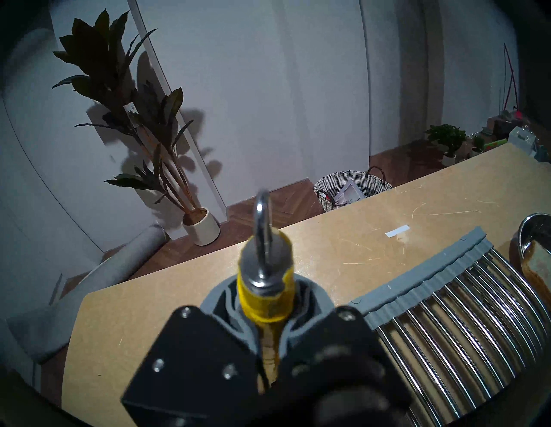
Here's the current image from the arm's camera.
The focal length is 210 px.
[request] Please compare point 145,58 and the knife seen at 266,286 and say which is nearer to the camera. Use a full sentence.
[reply] Depth-wise, of point 145,58 and the knife seen at 266,286, the nearer is the knife seen at 266,286.
[request] Please compare point 176,96 and point 392,214 and say which is nearer to the camera. Tell me briefly.
[reply] Depth-wise, of point 176,96 and point 392,214, the nearer is point 392,214.
[request] Please compare point 434,212 and point 404,89 and say which is nearer to the camera. Tell me briefly.
[reply] Depth-wise, of point 434,212 and point 404,89, the nearer is point 434,212.
[request] Need depth of point 129,200 from the camera. Use a full sentence.
[reply] Seen from the camera, point 129,200 lies at a depth of 160.9 centimeters.
[request] I want to know how far point 344,141 is from the camera. Tell me briefly.
[reply] From the lens, point 344,141 is about 157.6 centimeters away.
[request] What distance separates the knife seen at 266,286 from point 392,214? Use a full sentence.
[reply] From the knife seen at 266,286 to point 392,214 it is 37.4 centimeters.
